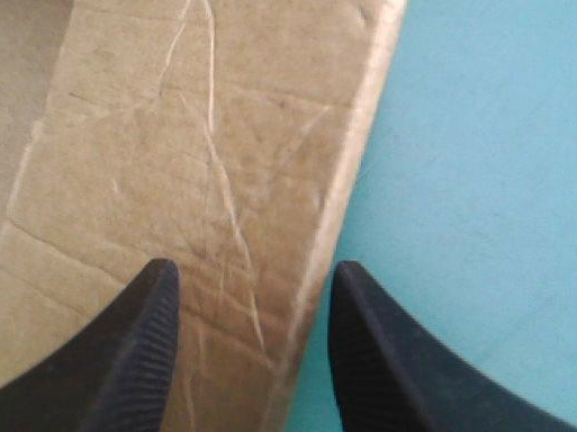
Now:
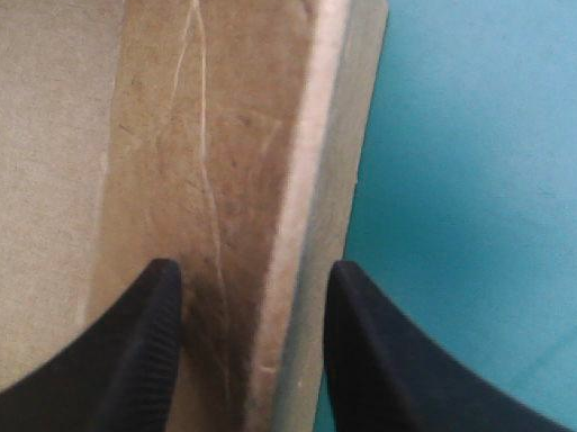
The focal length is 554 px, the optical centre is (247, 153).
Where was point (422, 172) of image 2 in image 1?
[407, 178]
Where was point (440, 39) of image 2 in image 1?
[426, 80]
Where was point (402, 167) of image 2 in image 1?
[391, 172]
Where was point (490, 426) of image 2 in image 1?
on the gripper
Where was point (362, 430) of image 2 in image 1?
on the gripper
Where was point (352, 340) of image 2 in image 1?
on the gripper
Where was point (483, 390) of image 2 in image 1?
on the gripper
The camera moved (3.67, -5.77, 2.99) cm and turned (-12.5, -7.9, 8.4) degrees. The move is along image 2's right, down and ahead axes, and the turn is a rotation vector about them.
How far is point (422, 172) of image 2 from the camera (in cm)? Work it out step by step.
In image 1: (407, 178)
Lens distortion: small
With the camera's turn undone = (407, 178) rotated by (12.5, 7.9, -8.4) degrees = (491, 23)
Shift in y = 23 − 172 = -149 px
Pixels from centre = 23 − 153 = -130 px
Depth = (focal length × move down − pixels from centre × move ahead) / shift = (554 × (-5.77) − (-130) × 2.99) / (-149) = (-3196.58 − (-388.7)) / (-149) = -2807.88 / (-149) = 18.8 cm
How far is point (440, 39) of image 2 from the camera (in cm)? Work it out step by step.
In image 1: (426, 80)
Lens distortion: small
With the camera's turn undone = (426, 80) rotated by (12.5, 7.9, -8.4) degrees = (505, -92)
Shift in y = -92 − 39 = -131 px
Pixels from centre = -92 − 153 = -245 px
Depth = (focal length × move down − pixels from centre × move ahead) / shift = (554 × (-5.77) − (-245) × 2.99) / (-131) = (-3196.58 − (-732.55)) / (-131) = -2464.03 / (-131) = 18.8 cm
